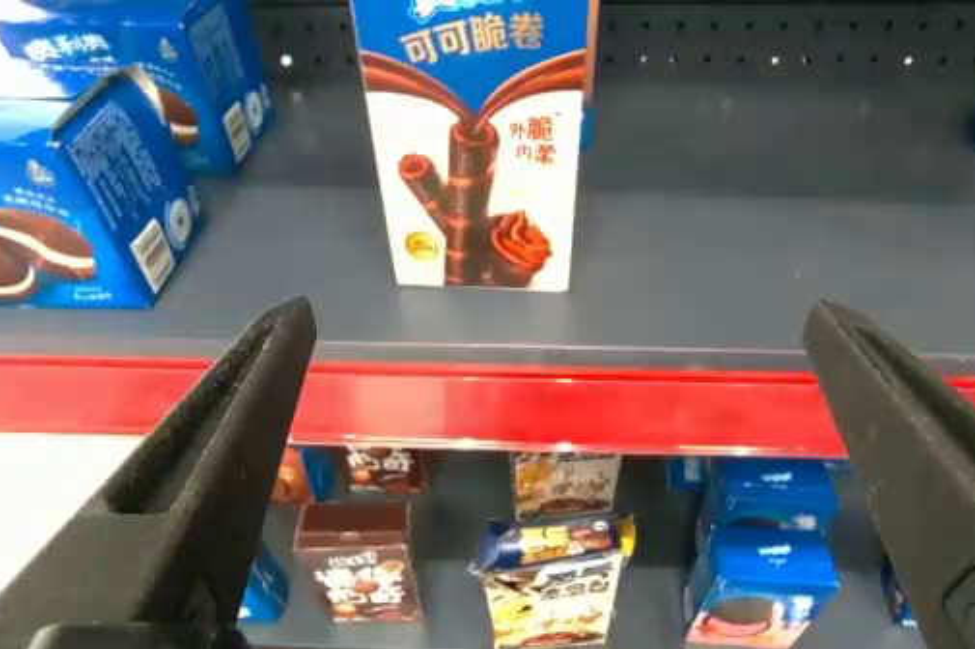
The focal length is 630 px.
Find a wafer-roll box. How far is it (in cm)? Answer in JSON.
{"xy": [477, 64], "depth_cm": 22.0}
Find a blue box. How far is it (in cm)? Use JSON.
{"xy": [49, 219], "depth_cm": 25.2}
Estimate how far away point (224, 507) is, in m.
0.09
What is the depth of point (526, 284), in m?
0.28
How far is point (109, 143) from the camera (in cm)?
25.5
